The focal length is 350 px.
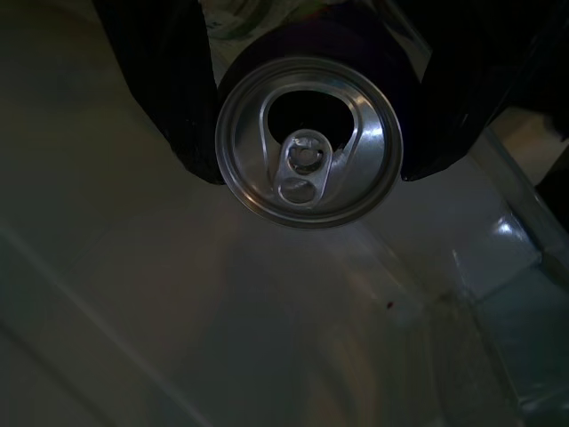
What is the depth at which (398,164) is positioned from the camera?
9.1 cm

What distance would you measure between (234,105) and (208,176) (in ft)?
0.07

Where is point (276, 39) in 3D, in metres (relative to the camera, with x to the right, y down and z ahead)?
(-0.002, -0.042, 0.081)

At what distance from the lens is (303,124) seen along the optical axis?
8.8 centimetres

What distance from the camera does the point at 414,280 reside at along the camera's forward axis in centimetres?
32.2

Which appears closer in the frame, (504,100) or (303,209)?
(504,100)

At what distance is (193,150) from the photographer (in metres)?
0.09

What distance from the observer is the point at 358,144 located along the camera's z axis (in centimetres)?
9.0

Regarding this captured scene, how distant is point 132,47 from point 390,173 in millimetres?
66

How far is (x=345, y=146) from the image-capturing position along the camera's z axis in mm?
91

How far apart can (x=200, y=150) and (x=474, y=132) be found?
0.209 feet

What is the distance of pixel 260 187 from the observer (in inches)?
3.89

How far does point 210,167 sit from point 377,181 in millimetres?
45

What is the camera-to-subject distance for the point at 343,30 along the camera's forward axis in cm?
8.3

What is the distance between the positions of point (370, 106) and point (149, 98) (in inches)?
1.98

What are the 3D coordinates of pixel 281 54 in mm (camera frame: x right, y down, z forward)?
(-1, -37, 78)

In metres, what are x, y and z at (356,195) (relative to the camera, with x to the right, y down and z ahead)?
(0.020, -0.007, 0.099)

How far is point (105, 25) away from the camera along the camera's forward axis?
63mm
